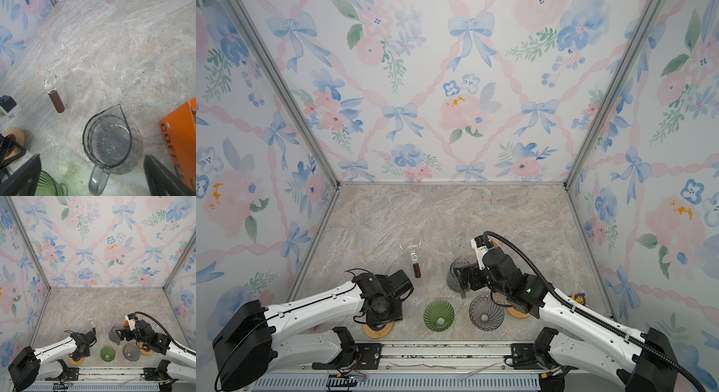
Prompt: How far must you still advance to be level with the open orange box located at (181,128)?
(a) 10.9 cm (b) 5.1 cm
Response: (b)

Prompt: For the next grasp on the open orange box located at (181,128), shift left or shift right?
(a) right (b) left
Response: (a)

